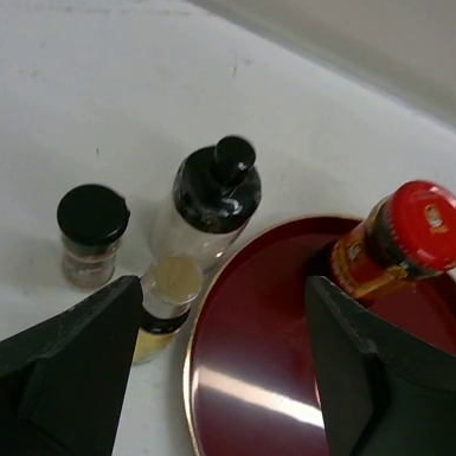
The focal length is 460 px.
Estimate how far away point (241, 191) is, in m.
0.297
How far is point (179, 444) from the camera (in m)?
0.335
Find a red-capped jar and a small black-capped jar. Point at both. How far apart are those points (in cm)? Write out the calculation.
Red-capped jar: pixel (415, 237), depth ≈ 29.8 cm
Small black-capped jar: pixel (94, 213), depth ≈ 27.2 cm
Difference across the image ≈ 20.0 cm
Depth difference = 29.8 - 27.2 = 2.6 cm
Total distance = √(difference across the image² + depth difference²) = √(20.0² + 2.6²) = 20.2 cm
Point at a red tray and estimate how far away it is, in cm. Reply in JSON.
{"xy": [254, 415], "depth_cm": 35.7}
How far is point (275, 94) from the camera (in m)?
0.498
